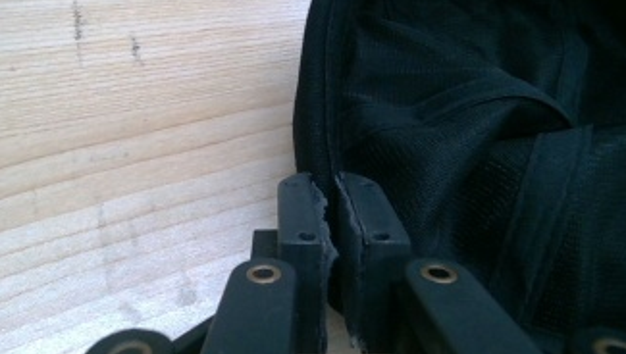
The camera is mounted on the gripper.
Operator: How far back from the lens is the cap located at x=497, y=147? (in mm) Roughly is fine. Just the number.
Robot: 122
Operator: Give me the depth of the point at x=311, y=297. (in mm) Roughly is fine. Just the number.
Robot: 80
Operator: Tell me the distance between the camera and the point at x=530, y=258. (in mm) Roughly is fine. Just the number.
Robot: 103
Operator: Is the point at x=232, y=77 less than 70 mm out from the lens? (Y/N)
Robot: N
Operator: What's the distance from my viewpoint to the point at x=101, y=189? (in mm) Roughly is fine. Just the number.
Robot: 131
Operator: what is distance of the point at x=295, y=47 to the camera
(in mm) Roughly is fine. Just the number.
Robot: 176
